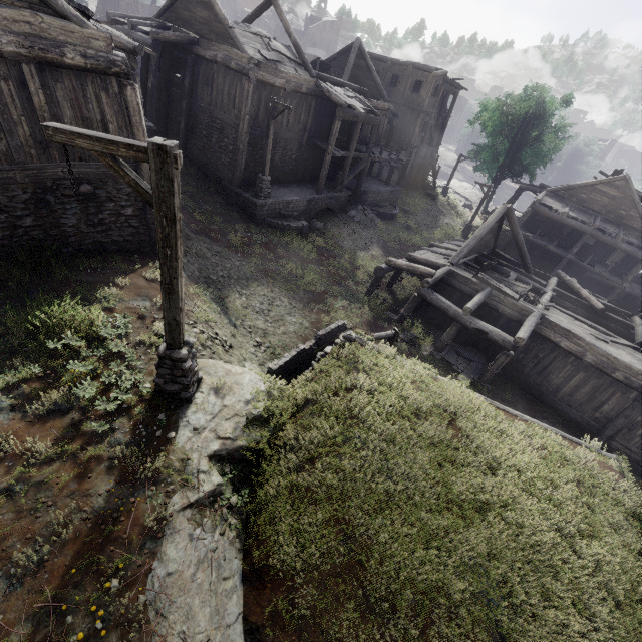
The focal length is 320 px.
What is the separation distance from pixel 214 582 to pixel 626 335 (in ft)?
73.3

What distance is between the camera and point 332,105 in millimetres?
20984

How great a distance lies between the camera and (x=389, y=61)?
28531mm

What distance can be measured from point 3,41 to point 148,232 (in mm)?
5047

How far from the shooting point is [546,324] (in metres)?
14.1

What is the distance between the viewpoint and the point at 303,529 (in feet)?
17.5

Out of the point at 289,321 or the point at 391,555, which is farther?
the point at 289,321

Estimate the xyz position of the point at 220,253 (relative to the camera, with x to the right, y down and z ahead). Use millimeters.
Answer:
(-4740, -3184, 15094)

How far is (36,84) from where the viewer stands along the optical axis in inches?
282

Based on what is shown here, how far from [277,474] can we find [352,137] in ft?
70.1

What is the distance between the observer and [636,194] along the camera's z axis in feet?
81.0

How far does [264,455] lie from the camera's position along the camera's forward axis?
6.55 m

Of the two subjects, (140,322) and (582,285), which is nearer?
(140,322)

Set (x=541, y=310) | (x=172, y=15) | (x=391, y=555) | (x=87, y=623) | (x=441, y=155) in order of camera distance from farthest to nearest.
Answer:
(x=441, y=155) > (x=172, y=15) > (x=541, y=310) > (x=391, y=555) > (x=87, y=623)

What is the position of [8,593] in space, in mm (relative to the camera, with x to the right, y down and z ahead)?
(-3884, 3385, 3990)

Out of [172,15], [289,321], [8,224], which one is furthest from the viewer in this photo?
[172,15]

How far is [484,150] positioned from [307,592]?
42.9 meters

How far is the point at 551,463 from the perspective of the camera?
7.11 m

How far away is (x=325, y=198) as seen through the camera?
69.9 feet

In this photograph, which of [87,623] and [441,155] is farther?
[441,155]

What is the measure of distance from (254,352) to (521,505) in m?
8.32

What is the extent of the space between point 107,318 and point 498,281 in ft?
54.8

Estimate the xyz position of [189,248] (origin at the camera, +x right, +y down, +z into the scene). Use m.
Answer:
(-5.57, -3.07, 13.55)
